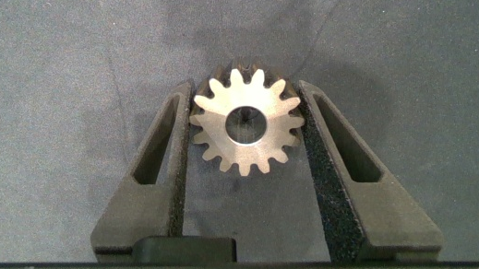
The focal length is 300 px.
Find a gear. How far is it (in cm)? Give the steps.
Position in the image: (246, 121)
Edge pixels: (237, 164), (258, 65)
Apparent span = √((258 − 237)² + (164 − 65)²) = 101 px
True span ≈ 3.8 cm
Depth = focal length × true span / apparent span = 300 × 3.8 / 101 = 11.3 cm
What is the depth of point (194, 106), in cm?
11.5
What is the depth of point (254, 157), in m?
0.113
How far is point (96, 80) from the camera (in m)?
0.136
